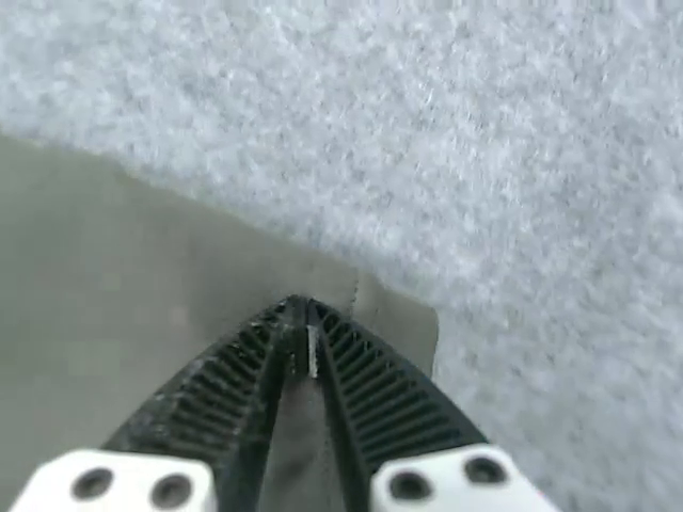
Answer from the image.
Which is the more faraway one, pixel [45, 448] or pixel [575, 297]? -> pixel [575, 297]
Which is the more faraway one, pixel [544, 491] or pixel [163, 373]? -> pixel [544, 491]
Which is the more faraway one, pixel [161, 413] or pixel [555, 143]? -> pixel [555, 143]
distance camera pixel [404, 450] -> 8.4 cm
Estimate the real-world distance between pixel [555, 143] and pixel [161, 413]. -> 13.9 cm
